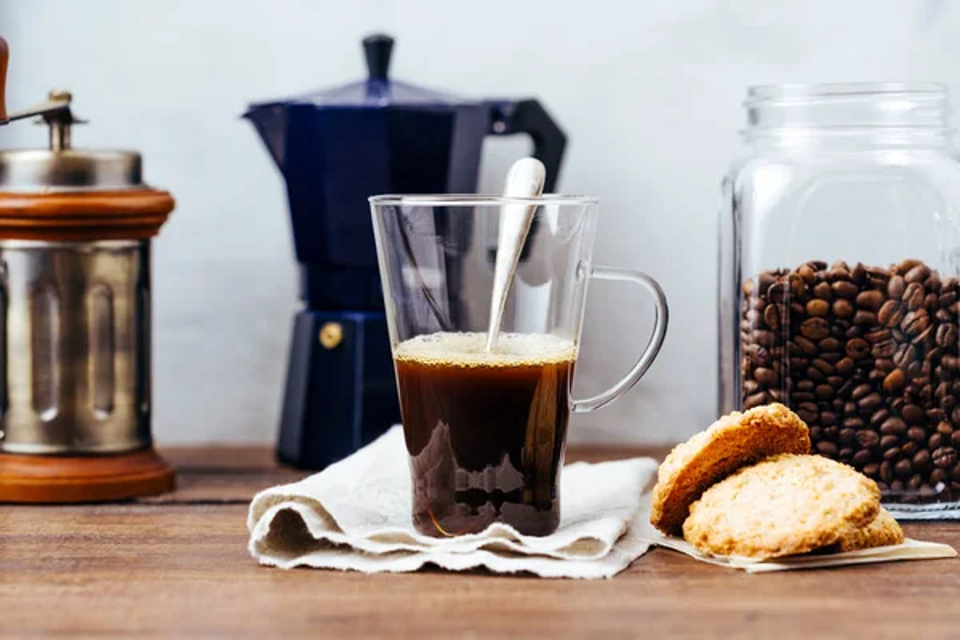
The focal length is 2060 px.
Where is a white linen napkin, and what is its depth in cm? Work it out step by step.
Pixel: (389, 536)
Edge pixels: (248, 520), (645, 517)
Apparent size = √((645 − 248)² + (520 − 517)²) = 397 px
Actual size ≈ 14.0 cm
Distance from the camera = focal length × actual size / apparent size = 2060 × 14.0 / 397 = 72.6 cm
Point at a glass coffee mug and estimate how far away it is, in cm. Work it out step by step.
Pixel: (504, 388)
Edge pixels: (488, 199), (492, 522)
Apparent size = √((492 − 488)² + (522 − 199)²) = 323 px
Actual size ≈ 11.2 cm
Distance from the camera = focal length × actual size / apparent size = 2060 × 11.2 / 323 = 71.4 cm
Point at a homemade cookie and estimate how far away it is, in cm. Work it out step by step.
Pixel: (781, 508)
Edge pixels: (684, 527), (879, 490)
Apparent size = √((879 − 684)² + (527 − 490)²) = 198 px
Actual size ≈ 6.8 cm
Distance from the camera = focal length × actual size / apparent size = 2060 × 6.8 / 198 = 70.7 cm
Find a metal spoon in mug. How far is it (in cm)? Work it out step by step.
Pixel: (512, 236)
Edge pixels: (487, 351), (530, 159)
Apparent size = √((530 − 487)² + (351 − 159)²) = 197 px
Actual size ≈ 6.8 cm
Distance from the camera = focal length × actual size / apparent size = 2060 × 6.8 / 197 = 71.1 cm
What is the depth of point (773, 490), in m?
0.71
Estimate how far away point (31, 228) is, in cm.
83.2
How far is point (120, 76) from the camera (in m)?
1.00
